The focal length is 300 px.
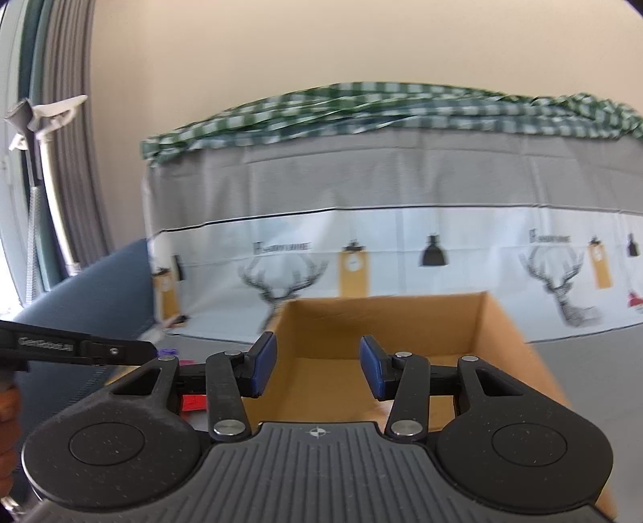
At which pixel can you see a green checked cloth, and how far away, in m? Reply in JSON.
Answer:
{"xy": [362, 109], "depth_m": 0.576}

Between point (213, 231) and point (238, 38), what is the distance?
605mm

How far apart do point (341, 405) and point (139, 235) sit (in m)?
0.940

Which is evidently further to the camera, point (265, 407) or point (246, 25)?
point (246, 25)

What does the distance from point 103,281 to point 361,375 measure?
49.7 centimetres

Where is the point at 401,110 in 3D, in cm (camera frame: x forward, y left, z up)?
(56.5, -17.9, 34.3)

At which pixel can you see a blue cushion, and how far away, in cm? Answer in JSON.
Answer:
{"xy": [80, 290], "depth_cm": 42.3}

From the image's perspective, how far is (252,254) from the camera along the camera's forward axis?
65.5 centimetres

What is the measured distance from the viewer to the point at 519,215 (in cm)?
54.7

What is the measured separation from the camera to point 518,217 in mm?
548

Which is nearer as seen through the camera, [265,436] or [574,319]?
[265,436]

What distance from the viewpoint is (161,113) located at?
77.8 centimetres

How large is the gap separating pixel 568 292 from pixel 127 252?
998 millimetres

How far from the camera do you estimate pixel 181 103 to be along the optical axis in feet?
2.500

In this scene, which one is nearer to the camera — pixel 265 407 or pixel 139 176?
pixel 265 407

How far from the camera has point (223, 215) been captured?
656mm

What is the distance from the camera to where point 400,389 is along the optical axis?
2.89 inches

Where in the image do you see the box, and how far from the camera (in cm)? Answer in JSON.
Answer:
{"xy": [386, 330], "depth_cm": 40.3}

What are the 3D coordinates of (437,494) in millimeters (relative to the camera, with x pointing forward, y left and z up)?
(37, -20, -37)

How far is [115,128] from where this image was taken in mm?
805
